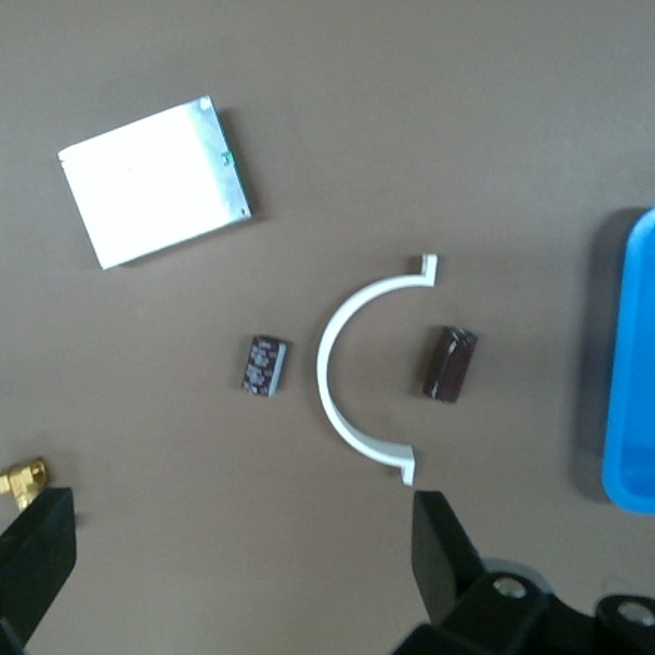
How far is the white curved bracket seen at [388, 453] displaced sideways from the gripper fingers? Tell me briefly.
About 104 millimetres right.
How far is the white curved bracket seen at [388, 453] in front of your fingers, counting only the gripper's forward direction? Tell me briefly.
About 329 millimetres along the axis.
